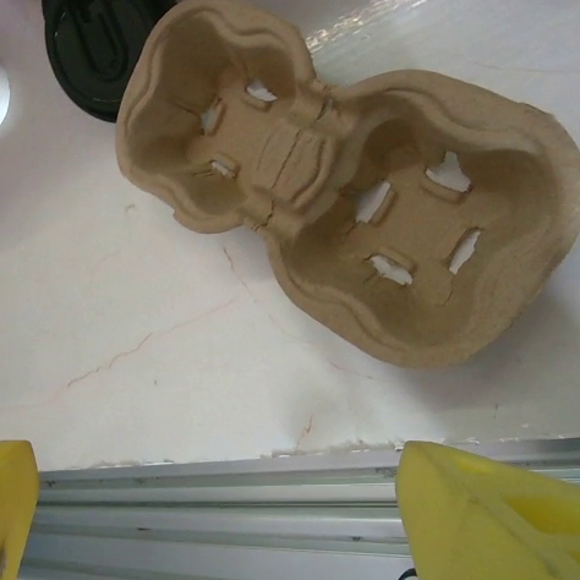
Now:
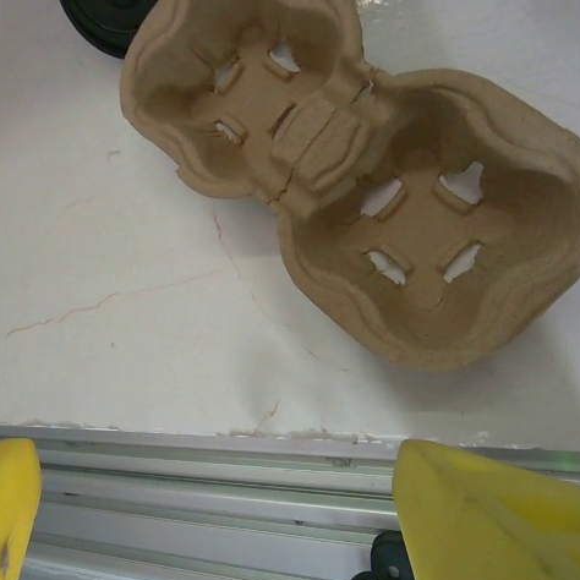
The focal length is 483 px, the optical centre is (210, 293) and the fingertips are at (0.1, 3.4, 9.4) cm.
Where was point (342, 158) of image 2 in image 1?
[315, 175]
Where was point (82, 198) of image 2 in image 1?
[110, 252]
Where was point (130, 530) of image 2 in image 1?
[198, 559]
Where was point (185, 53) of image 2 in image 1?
[167, 107]
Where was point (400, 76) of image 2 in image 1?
[352, 87]
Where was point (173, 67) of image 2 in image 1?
[160, 122]
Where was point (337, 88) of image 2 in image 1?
[299, 111]
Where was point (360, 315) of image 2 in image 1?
[357, 322]
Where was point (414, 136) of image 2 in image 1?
[388, 138]
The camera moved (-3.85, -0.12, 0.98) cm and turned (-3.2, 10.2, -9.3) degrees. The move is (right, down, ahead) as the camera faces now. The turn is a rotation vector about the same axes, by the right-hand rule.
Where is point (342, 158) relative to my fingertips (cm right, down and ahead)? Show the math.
Match in image 1: (315, 175)
Lens distortion: small
Without the rotation = (315, 175) rotated by (3.2, -10.2, 9.3) degrees = (248, 161)
Shift in x = 248 - 342 = -94 px
Pixels from centre = 248 - 210 = 38 px
Depth = (focal length × move right - pixels from centre × move ahead) / shift = (483 × (-3.85) - 38 × 0.98) / (-94) = (-1859.55 - 37.24) / (-94) = -1896.79 / (-94) = 20.2 cm
Right of the camera = (x - centre x) × depth / focal length = (342 - 210) × 20.2 / 483 = 5.5 cm
Down from the camera = (y - centre y) × depth / focal length = (158 - 293) × 20.2 / 483 = -5.6 cm
From the fingertips = (right, down, depth) - fingertips = (5.5, -5.6, 20.2) - (0.1, 3.4, 9.4) = (5.4, -9.0, 10.8) cm
Would closing now pinch that exact spot? no
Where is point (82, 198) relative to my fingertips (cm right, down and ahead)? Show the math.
Match in image 1: (110, 252)
Lens distortion: small
Without the rotation = (110, 252) rotated by (3.2, -10.2, 9.3) degrees = (26, 198)
Shift in x = 26 - 82 = -56 px
Pixels from centre = 26 - 210 = -184 px
Depth = (focal length × move right - pixels from centre × move ahead) / shift = (483 × (-3.85) - (-184) × 0.98) / (-56) = (-1859.55 - (-180.32)) / (-56) = -1679.23 / (-56) = 30.0 cm
Right of the camera = (x - centre x) × depth / focal length = (82 - 210) × 30.0 / 483 = -8.0 cm
Down from the camera = (y - centre y) × depth / focal length = (198 - 293) × 30.0 / 483 = -5.9 cm
From the fingertips = (right, down, depth) - fingertips = (-8.0, -5.9, 30.0) - (0.1, 3.4, 9.4) = (-8.1, -9.3, 20.6) cm
Would closing now pinch that exact spot? no
